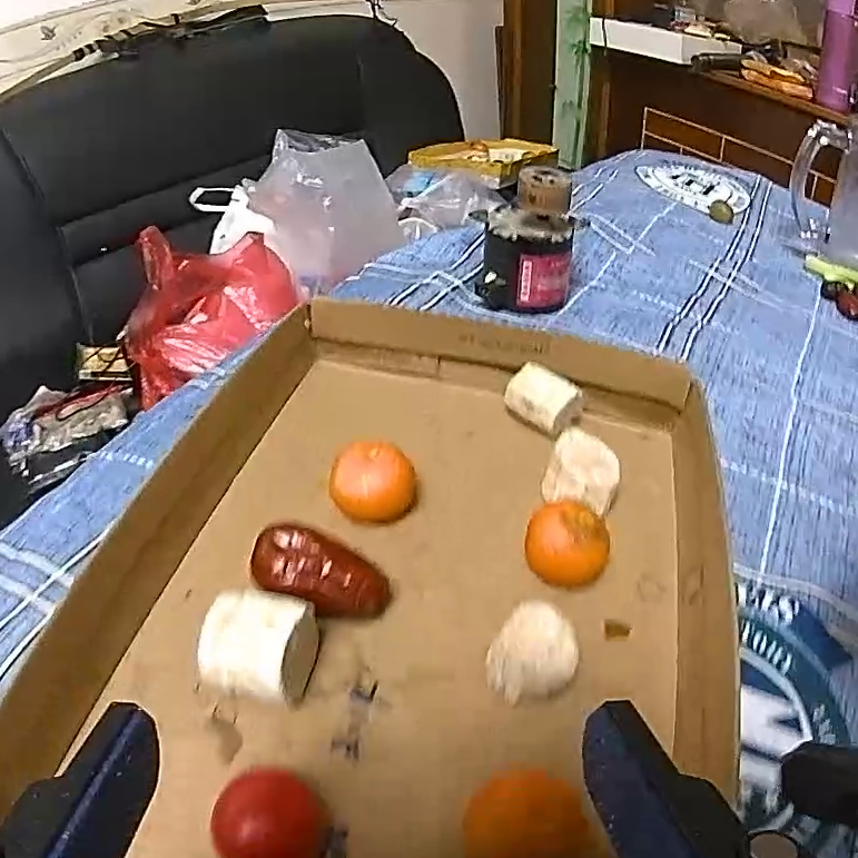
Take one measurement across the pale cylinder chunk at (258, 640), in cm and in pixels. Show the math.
True size ≈ 3.3 cm
Edge pixels: (250, 699), (266, 592)
Size in pixels = √((266 − 250)² + (699 − 592)²) = 108 px
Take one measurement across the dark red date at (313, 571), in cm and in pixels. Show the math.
True size ≈ 5.0 cm
Edge pixels: (255, 543), (389, 607)
Size in pixels = √((389 − 255)² + (607 − 543)²) = 148 px
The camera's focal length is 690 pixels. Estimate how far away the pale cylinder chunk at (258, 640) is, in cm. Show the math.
Depth = focal length × true size / size in pixels = 690 × 3.3 / 108 = 21.1 cm
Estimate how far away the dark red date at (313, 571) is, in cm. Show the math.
Depth = focal length × true size / size in pixels = 690 × 5.0 / 148 = 23.3 cm
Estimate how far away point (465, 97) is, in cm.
144.7
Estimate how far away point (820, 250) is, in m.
0.475
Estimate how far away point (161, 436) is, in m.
0.313
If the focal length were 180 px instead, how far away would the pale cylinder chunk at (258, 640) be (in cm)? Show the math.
Depth = focal length × true size / size in pixels = 180 × 3.3 / 108 = 5.5 cm
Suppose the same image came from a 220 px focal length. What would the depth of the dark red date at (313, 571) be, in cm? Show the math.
Depth = focal length × true size / size in pixels = 220 × 5.0 / 148 = 7.4 cm
